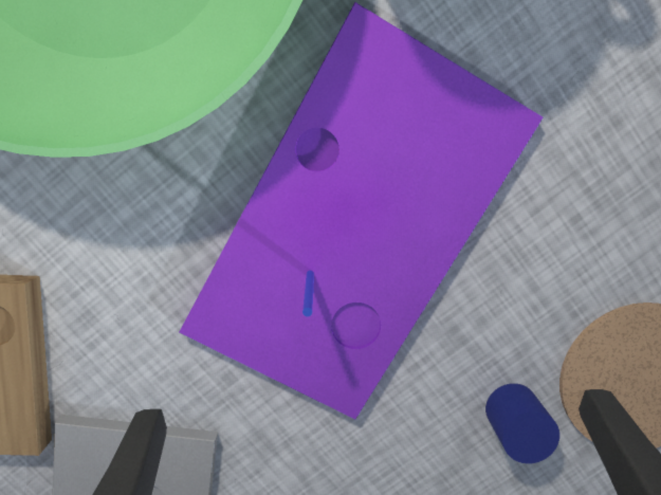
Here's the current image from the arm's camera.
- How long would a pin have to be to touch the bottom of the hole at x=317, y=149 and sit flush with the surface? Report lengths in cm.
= 0.5
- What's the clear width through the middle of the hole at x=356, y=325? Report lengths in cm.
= 2.6
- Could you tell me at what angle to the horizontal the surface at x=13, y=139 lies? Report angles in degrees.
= 77
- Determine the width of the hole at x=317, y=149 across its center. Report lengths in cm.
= 2.1
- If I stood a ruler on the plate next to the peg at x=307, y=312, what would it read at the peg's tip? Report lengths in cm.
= 5.7
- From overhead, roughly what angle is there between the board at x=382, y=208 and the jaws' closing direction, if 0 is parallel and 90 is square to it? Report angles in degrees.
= 59
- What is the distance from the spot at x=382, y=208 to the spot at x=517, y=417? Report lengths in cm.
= 12.8
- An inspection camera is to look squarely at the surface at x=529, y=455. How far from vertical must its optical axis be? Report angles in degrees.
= 0
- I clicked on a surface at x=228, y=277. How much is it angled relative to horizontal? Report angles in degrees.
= 0
